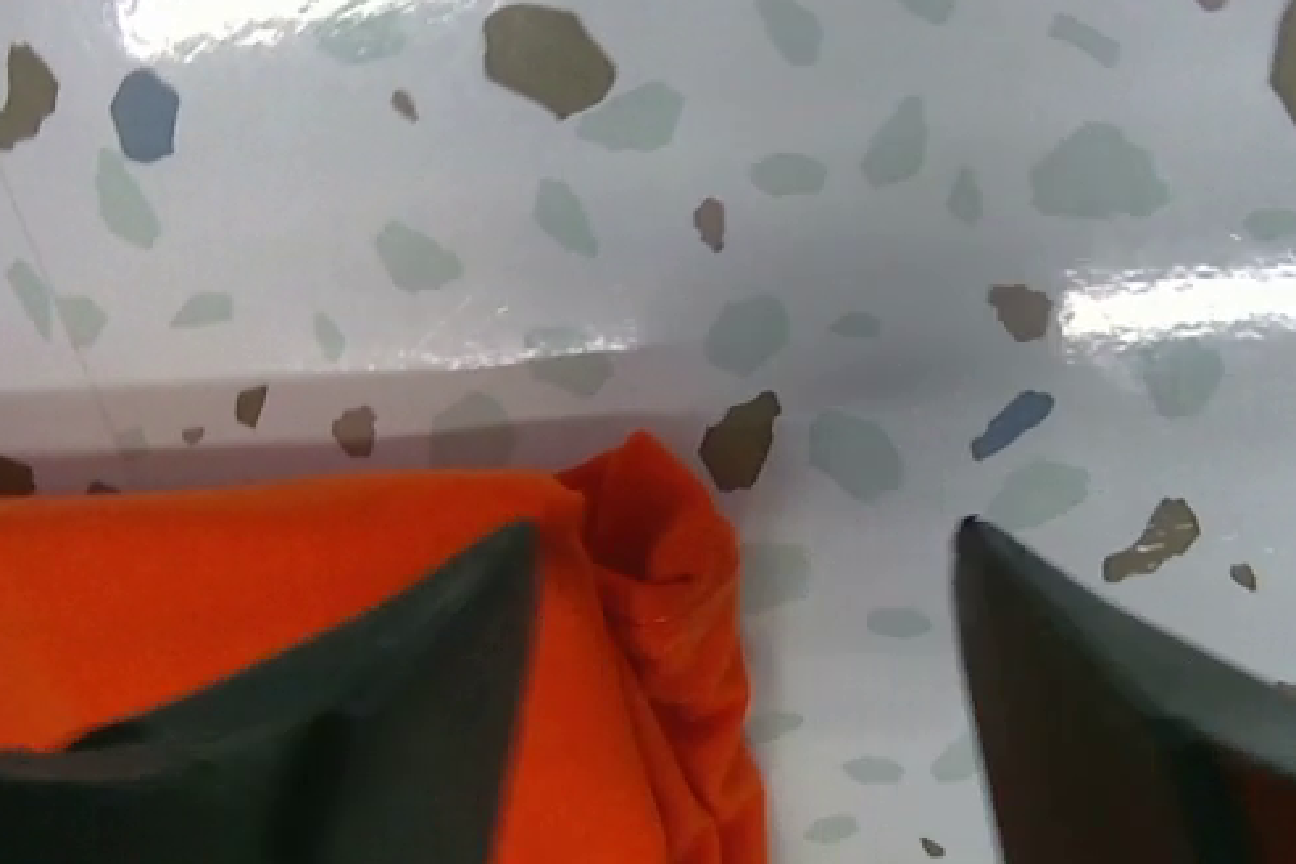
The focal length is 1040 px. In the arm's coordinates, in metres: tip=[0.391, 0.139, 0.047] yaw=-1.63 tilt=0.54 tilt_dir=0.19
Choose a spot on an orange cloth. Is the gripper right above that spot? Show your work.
Orange cloth: pixel (48, 617)
Going straight down, the gripper lands at: (773, 455)
Error right in the image ≈ -0.116 m
Error up in the image ≈ -0.021 m
Image right, in the arm's axes = (cos(yaw), sin(yaw)) = (cos(-1.63), sin(-1.63)) = (-0.059, -0.998)
Image up, in the arm's axes = (-sin(yaw), cos(yaw)) = (0.998, -0.059)
Move = error right * image right + error up * image up = -0.116 * (-0.059, -0.998) + (-0.021) * (0.998, -0.059) = (-0.014, 0.117) m
Goal = tip + move = (0.391, 0.139) + (-0.014, 0.117) = (0.377, 0.256) m
Length of the move = sqrt((-0.014)^2 + 0.117^2) = 0.118 m
Lined up (within 0.02 m)? 0.118 >= 0.02, so no
